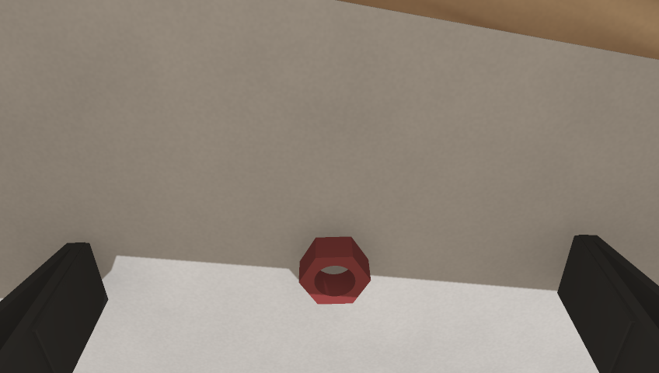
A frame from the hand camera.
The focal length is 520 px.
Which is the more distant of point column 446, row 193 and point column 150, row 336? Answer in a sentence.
Of the two, point column 446, row 193 and point column 150, row 336, the farther is point column 150, row 336.
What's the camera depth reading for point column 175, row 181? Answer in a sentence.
Point column 175, row 181 has a depth from the camera of 101 millimetres.
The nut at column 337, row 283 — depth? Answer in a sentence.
Looking through the camera, the nut at column 337, row 283 is about 112 millimetres away.
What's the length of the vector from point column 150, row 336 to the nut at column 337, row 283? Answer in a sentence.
The actual distance between point column 150, row 336 and the nut at column 337, row 283 is close to 49 millimetres.
